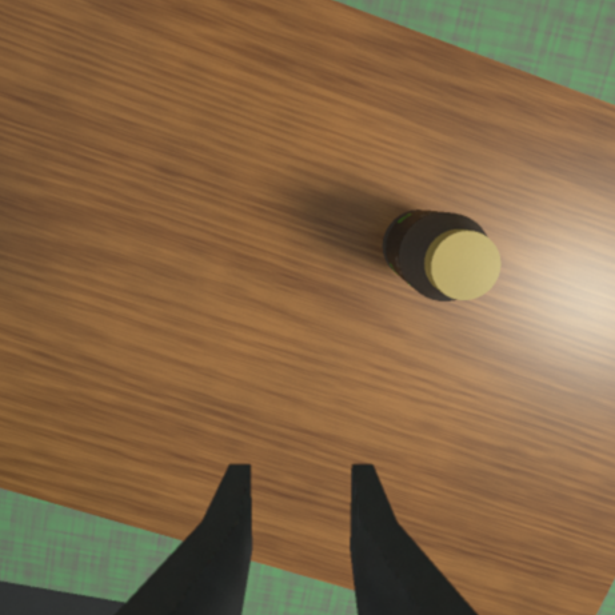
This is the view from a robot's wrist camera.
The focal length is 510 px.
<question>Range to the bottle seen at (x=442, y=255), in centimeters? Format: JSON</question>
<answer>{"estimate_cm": 21.7}</answer>
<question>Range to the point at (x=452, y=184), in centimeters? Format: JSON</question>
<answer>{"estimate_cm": 30.8}</answer>
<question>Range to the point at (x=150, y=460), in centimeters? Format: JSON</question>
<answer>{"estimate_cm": 34.6}</answer>
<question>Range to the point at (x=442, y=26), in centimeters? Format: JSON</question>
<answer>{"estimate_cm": 29.0}</answer>
